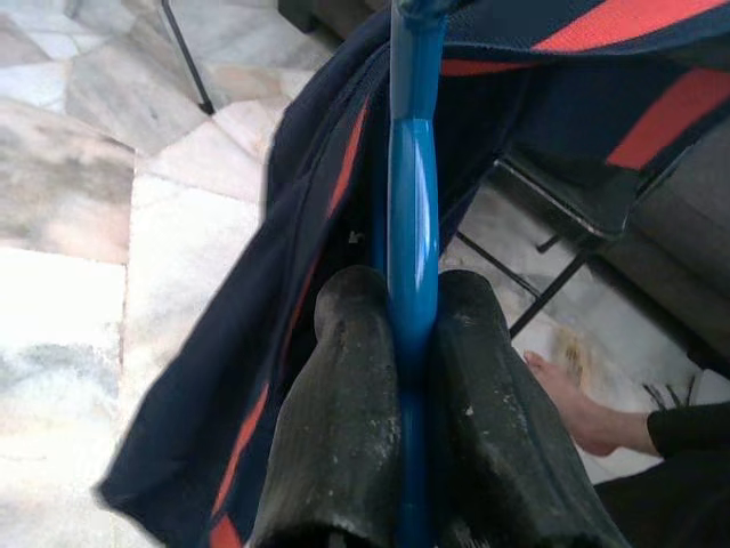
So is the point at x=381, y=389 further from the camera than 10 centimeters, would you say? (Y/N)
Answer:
N
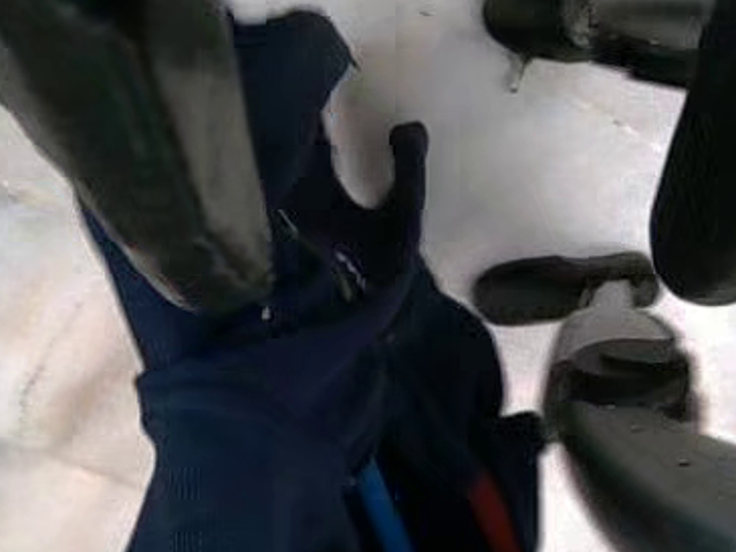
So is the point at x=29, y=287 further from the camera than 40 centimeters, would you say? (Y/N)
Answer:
Y
